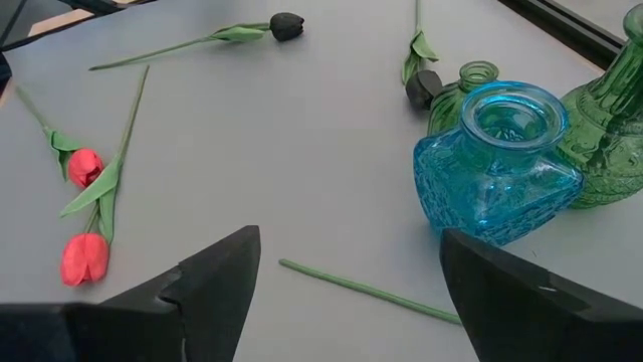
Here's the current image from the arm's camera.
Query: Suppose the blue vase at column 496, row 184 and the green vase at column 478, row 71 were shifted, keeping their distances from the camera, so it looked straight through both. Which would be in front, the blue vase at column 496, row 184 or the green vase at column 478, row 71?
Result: the blue vase
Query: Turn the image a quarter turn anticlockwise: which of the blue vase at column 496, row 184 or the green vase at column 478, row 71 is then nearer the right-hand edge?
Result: the blue vase
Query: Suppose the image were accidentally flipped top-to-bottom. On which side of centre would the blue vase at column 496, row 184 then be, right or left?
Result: right
